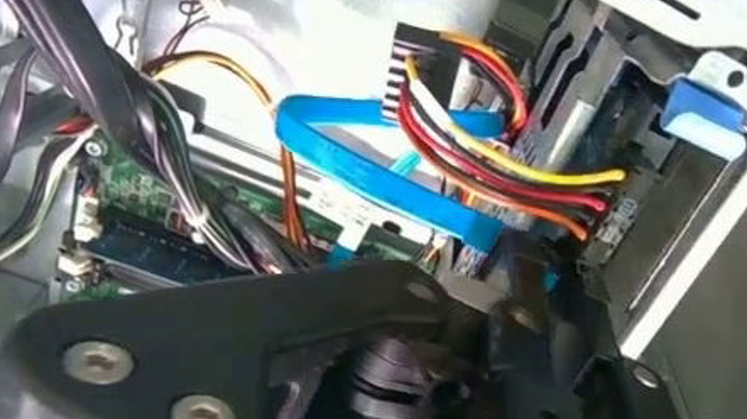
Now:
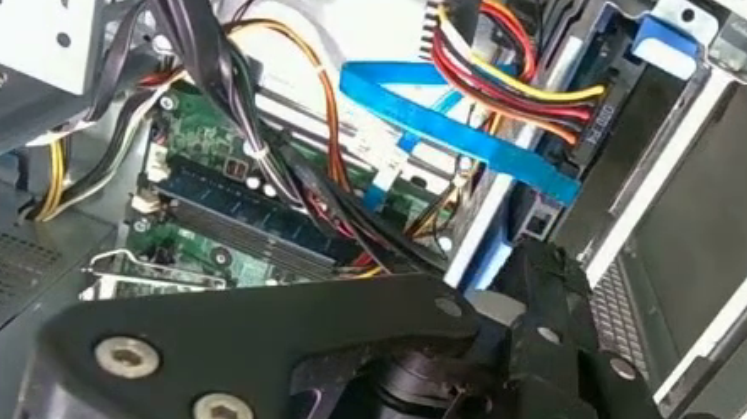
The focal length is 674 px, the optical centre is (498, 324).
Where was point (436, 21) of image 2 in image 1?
[404, 77]
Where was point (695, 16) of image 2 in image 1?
[744, 79]
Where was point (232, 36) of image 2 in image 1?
[163, 74]
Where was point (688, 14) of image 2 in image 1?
[736, 77]
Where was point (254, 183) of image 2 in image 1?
[200, 239]
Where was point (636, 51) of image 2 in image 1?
[666, 126]
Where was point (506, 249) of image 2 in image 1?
hidden
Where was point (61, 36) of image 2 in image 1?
out of view
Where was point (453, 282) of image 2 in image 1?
hidden
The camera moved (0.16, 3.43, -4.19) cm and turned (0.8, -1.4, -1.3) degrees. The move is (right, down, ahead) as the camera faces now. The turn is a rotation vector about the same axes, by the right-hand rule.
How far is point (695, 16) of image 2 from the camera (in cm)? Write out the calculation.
Match in image 1: (744, 79)
Lens distortion: small
With the camera's turn undone = (744, 79) rotated by (-0.8, 1.4, 1.3) degrees = (767, 93)
Disparity in y = 93 - 16 = 77 px
Pixels from centre = 93 - 324 = -231 px
Depth = (focal length * move down - pixels from centre * move ahead) / disparity = (674 * 3.43 - (-231) * (-4.19)) / 77 = (2311.82 - 967.89) / 77 = 1343.93 / 77 = 17.5 cm
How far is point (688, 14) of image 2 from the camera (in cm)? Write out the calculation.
Match in image 1: (736, 77)
Lens distortion: small
With the camera's turn undone = (736, 77) rotated by (-0.8, 1.4, 1.3) degrees = (759, 91)
Disparity in y = 91 - 14 = 77 px
Pixels from centre = 91 - 324 = -233 px
Depth = (focal length * move down - pixels from centre * move ahead) / disparity = (674 * 3.43 - (-233) * (-4.19)) / 77 = (2311.82 - 976.27) / 77 = 1335.55 / 77 = 17.3 cm
